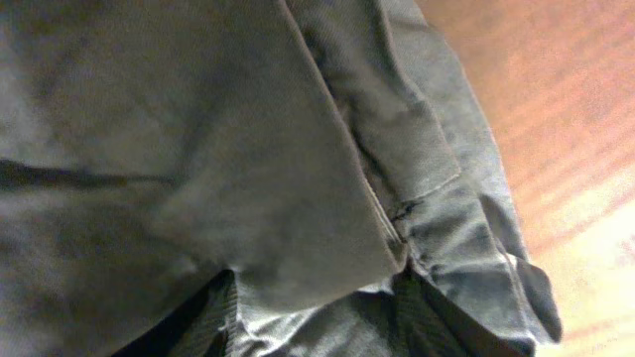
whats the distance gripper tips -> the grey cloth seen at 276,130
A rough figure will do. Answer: 5 centimeters
